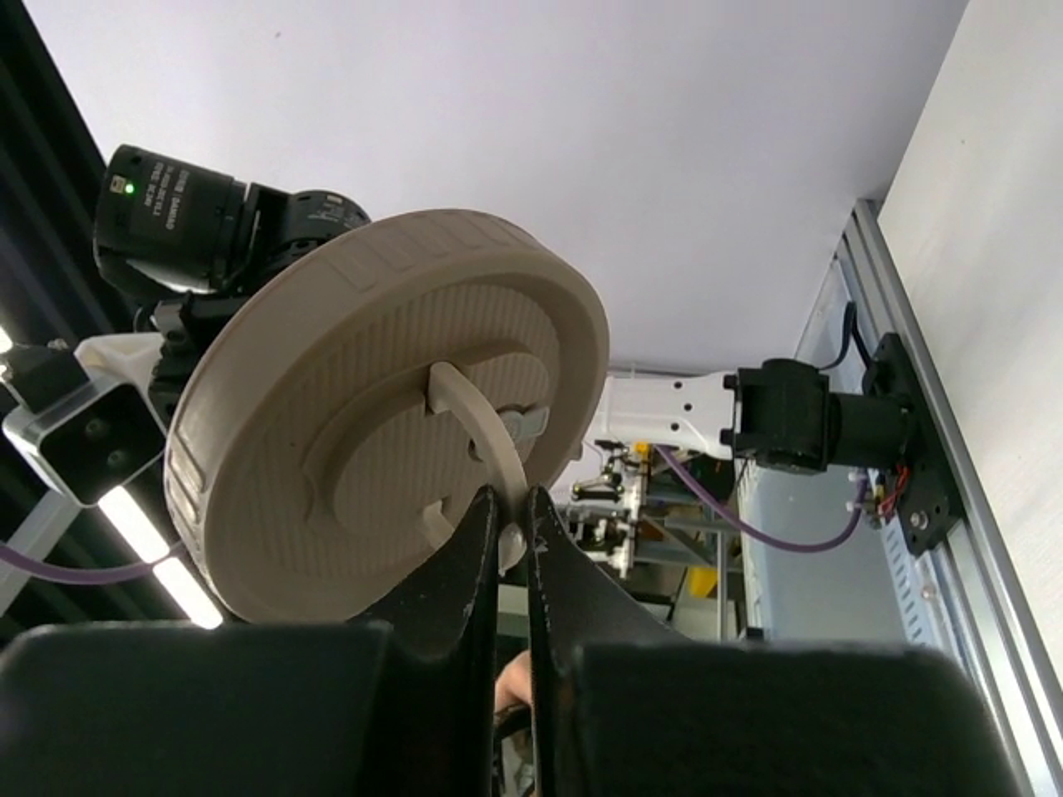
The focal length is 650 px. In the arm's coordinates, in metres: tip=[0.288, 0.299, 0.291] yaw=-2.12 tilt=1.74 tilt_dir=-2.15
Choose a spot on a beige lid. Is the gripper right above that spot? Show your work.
Beige lid: at (311, 457)
Going straight down, the gripper lands at: (515, 492)
Gap right in the picture ~ -0.007 m
Gap up in the picture ~ -0.012 m (measured in the arm's xy plane; from this camera angle, the point appears above the landing spot)
Picture right, in the arm's axes = (cos(yaw), sin(yaw)) = (cos(-2.12), sin(-2.12)) = (-0.522, -0.853)
Picture up, in the arm's axes = (-sin(yaw), cos(yaw)) = (0.853, -0.522)
Move = gap right * picture right + gap up * picture up = -0.007 * (-0.522, -0.853) + (-0.012) * (0.853, -0.522) = (-0.007, 0.012) m
New position = tip + move = (0.288, 0.299) + (-0.007, 0.012) = (0.281, 0.311) m
Distance to move = sqrt((-0.007)**2 + 0.012**2) = 0.014 m
Lined up (within 0.02 m)? 0.014 < 0.02, so yes
